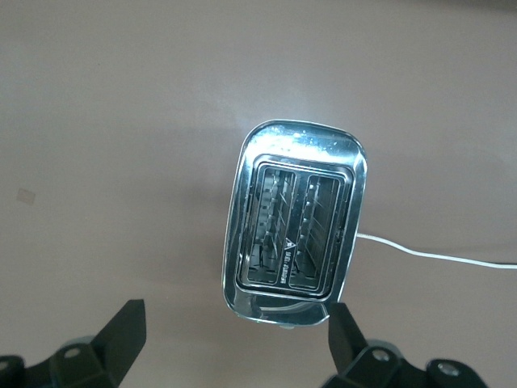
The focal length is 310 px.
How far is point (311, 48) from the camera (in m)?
0.515
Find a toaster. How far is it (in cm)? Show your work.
Position in the image: (295, 219)
Endpoints: (276, 323), (309, 122)
Apparent span = √((309 - 276)² + (323 - 122)²) = 204 px
Real span ≈ 24.8 cm
Distance from the camera = focal length × real span / apparent span = 310 × 24.8 / 204 = 37.7 cm
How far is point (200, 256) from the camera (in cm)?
56.3
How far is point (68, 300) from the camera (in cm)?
57.0
